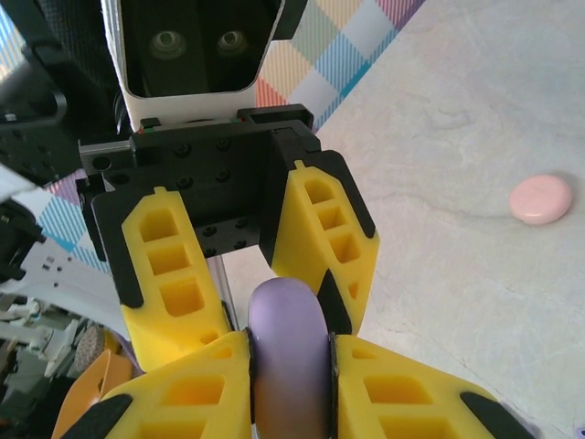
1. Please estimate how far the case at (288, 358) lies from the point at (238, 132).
about 8.8 cm
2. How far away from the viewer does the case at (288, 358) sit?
about 8.0 cm
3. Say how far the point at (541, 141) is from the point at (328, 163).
about 34.8 cm
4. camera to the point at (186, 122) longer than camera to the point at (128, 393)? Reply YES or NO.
YES
